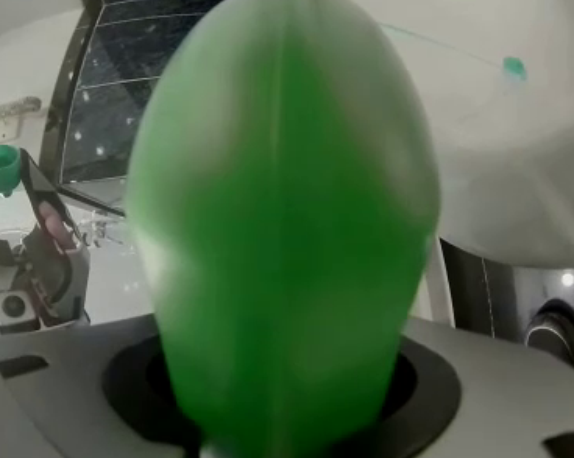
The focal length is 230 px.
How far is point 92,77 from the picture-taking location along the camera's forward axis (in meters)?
0.38

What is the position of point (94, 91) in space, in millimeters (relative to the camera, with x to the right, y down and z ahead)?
(-443, -287, 379)

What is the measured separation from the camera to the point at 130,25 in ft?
1.32

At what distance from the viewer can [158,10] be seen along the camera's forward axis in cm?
42.2

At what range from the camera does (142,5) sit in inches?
16.20

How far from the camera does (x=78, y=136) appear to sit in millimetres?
370

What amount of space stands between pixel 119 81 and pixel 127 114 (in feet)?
0.32

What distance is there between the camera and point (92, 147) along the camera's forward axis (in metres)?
0.38

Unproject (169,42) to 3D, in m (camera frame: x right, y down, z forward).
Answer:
(-0.298, -0.446, 0.425)

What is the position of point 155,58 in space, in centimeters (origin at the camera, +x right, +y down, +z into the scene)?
(-31.9, -38.8, 41.5)

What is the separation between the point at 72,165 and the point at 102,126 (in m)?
0.10

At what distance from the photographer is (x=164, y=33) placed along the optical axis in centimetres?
42.3

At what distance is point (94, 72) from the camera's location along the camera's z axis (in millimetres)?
379

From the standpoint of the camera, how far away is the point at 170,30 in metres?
0.43
